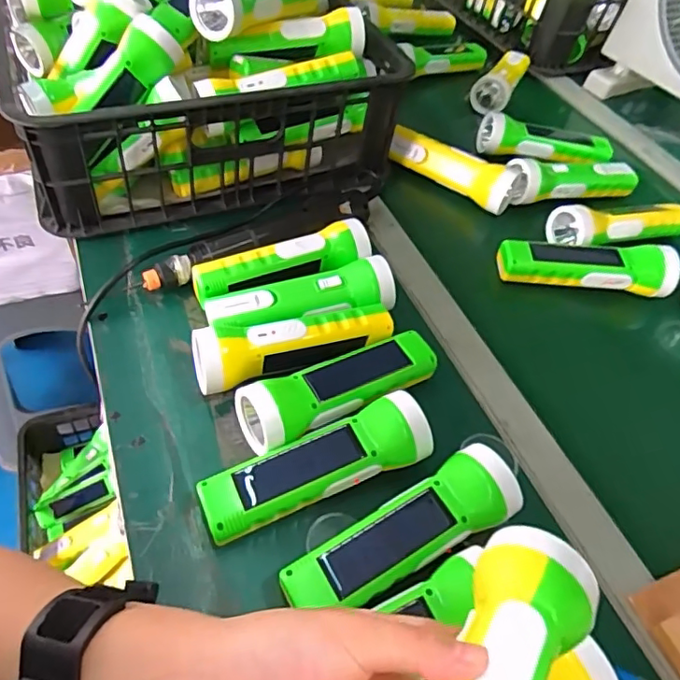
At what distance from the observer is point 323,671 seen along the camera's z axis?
22.0 cm

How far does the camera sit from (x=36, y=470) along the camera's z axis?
99.8cm

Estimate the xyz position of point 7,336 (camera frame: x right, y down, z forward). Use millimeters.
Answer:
(-547, -5, 877)

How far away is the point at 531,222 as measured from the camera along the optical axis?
0.683 m

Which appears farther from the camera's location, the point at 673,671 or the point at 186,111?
the point at 186,111

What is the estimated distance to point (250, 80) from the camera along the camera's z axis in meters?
0.520

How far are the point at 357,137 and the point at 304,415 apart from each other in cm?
34.9

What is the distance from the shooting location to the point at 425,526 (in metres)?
0.384

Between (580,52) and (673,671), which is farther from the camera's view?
(580,52)

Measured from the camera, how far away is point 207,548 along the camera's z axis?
1.287 ft

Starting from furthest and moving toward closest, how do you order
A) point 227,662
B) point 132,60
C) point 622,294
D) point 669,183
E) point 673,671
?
point 669,183 > point 622,294 > point 132,60 > point 673,671 > point 227,662

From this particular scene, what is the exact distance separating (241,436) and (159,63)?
346 mm

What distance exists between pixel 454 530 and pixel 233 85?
436mm

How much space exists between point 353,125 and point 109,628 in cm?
52.8

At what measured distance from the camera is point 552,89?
91.7 centimetres

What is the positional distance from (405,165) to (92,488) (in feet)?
2.373

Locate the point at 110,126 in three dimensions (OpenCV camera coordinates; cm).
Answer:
(-20.3, -18.9, 46.6)

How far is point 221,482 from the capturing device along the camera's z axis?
0.389 metres

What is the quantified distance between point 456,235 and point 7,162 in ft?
1.802

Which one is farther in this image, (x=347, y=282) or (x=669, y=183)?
(x=669, y=183)

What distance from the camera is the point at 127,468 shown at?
41.9 centimetres

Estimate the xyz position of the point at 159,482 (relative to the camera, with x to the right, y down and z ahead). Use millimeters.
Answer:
(-136, 106, 415)

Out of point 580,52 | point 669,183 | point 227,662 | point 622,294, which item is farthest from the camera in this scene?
point 580,52
